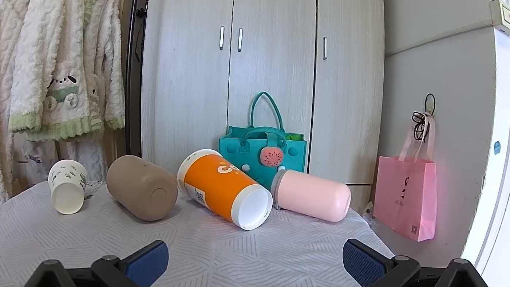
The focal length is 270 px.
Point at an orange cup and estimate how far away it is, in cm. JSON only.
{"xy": [207, 177], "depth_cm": 37.1}
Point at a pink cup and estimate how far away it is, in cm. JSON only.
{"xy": [300, 192], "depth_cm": 39.3}
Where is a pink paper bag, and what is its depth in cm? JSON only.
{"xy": [406, 197], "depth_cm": 85.5}
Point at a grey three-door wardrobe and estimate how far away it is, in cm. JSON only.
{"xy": [252, 10], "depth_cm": 94.7}
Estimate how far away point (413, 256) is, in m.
0.861
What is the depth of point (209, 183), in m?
0.366
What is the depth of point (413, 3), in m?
0.808
